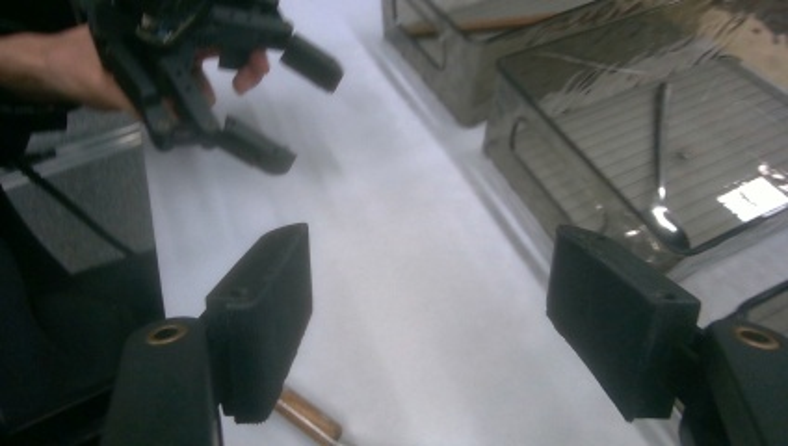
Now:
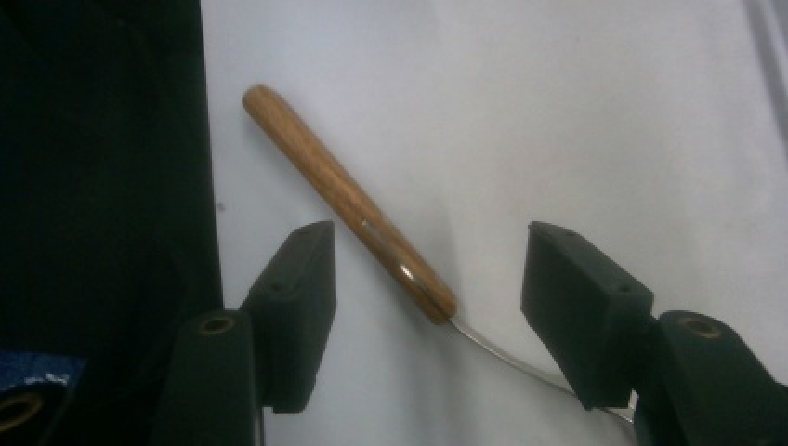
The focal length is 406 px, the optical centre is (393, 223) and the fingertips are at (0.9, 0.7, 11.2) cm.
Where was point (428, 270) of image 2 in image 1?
[319, 415]
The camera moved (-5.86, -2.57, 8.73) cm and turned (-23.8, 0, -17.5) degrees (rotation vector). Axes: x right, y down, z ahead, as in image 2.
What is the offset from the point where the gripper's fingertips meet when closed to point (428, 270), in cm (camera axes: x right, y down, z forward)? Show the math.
Match in image 1: (319, 415)
Lens distortion: small
Corrected for the turn = (319, 415) rotated by (23.8, 0, 17.5) degrees = (300, 208)
Shift in x = 300 - 428 = -128 px
Pixels from centre = 300 - 393 = -93 px
Depth = (focal length × move right - pixels from centre × move ahead) / shift = (406 × (-5.86) - (-93) × 8.73) / (-128) = (-2379.16 - (-811.89)) / (-128) = -1567.27 / (-128) = 12.2 cm
Right of the camera = (x - centre x) × depth / focal length = (428 - 393) × 12.2 / 406 = 1.1 cm
Down from the camera = (y - centre y) × depth / focal length = (270 - 223) × 12.2 / 406 = 1.4 cm
From the fingertips = (right, down, depth) - fingertips = (1.1, 1.4, 12.2) - (0.9, 0.7, 11.2) = (0.2, 0.7, 1.0) cm
Between the fingers? maybe
